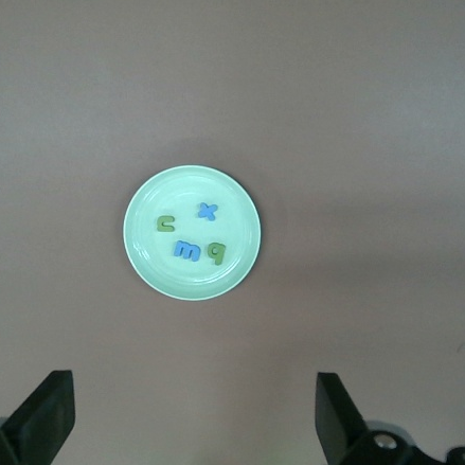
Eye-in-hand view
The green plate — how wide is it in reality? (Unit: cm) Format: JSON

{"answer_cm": 20.1}

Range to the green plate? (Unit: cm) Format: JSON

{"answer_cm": 61.6}

